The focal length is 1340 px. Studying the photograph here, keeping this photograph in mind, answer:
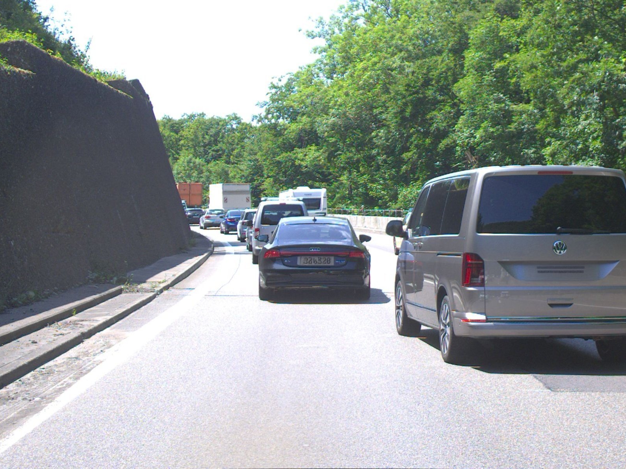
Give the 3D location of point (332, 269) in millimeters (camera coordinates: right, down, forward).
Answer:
(309, 557, 21156)

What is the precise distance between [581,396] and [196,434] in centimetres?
351

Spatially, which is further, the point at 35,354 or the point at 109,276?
the point at 109,276

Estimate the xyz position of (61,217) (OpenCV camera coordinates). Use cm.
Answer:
(-410, -28, 2190)

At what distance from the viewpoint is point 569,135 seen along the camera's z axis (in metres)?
63.1

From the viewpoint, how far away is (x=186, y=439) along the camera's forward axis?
881 centimetres

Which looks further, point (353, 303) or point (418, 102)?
point (418, 102)

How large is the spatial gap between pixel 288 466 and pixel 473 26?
224 ft

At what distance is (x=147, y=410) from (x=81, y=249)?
12933 mm

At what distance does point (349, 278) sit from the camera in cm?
2119

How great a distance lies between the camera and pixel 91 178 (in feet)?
84.7

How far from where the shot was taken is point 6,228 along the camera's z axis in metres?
17.8

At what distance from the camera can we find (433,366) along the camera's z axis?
42.5 feet

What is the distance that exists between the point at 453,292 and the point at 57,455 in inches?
209

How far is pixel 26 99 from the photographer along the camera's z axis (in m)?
21.9

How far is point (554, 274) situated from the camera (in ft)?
38.2

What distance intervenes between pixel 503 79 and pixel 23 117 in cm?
4639

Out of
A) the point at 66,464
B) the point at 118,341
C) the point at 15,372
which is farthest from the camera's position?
the point at 118,341

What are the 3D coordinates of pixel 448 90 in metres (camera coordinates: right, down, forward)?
(8.04, -8.52, 79.62)

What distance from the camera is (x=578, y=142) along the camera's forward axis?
170ft

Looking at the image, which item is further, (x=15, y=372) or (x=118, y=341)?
(x=118, y=341)

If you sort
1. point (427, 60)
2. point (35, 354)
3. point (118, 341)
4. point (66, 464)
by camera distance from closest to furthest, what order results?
point (66, 464), point (35, 354), point (118, 341), point (427, 60)

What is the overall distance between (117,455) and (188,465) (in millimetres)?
641
